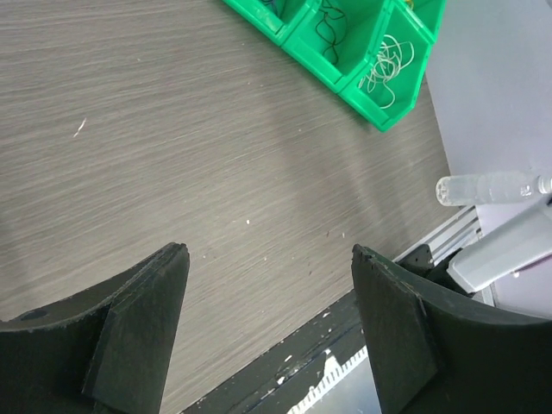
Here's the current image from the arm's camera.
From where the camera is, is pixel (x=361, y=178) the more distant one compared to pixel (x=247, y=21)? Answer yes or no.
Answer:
yes
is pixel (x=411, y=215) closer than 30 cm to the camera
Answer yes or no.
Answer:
no
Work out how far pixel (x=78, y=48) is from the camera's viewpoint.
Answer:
approx. 38.3 cm
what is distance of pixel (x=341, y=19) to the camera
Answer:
approx. 58.8 cm
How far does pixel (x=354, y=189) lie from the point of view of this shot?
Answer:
approx. 60.4 cm
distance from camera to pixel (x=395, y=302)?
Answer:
approx. 9.6 cm
